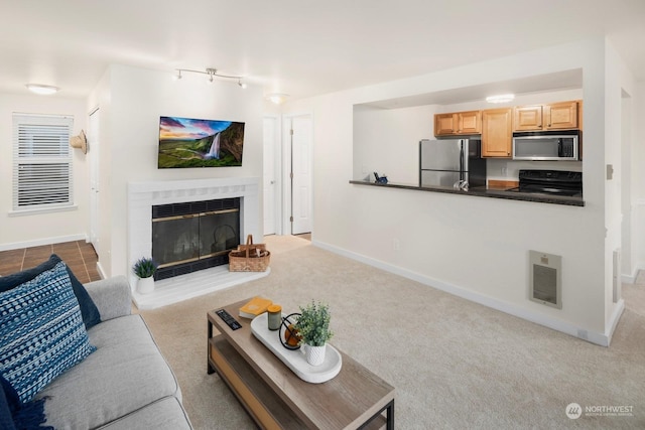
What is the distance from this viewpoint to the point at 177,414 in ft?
4.63

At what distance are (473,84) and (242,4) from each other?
94.8 inches

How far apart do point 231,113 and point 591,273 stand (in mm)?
4102

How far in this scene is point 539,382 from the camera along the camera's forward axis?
7.54 feet

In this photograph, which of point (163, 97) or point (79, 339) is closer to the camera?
point (79, 339)

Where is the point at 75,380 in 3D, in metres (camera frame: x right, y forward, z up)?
(-1.11, 1.55, -0.74)

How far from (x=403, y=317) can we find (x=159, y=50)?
10.8 feet

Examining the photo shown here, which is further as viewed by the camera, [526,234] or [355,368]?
[526,234]

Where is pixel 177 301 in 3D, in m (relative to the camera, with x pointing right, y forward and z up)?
(-1.49, 3.56, -0.89)

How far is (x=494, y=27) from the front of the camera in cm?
253

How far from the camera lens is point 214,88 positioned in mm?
4203

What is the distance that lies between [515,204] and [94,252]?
19.1 feet

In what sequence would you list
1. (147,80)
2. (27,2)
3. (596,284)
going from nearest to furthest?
(27,2), (596,284), (147,80)

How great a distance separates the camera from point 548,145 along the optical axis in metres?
4.48

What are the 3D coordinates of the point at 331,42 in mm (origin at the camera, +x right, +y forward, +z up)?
(71, 2881, 1437)

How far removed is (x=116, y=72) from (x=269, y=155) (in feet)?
10.2

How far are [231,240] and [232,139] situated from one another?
133cm

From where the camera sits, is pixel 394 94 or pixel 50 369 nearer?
pixel 50 369

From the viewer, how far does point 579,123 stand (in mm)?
4305

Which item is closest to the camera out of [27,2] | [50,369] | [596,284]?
[50,369]

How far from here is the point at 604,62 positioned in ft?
8.77

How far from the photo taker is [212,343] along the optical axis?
7.67 feet

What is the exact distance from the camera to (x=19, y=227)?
555 centimetres
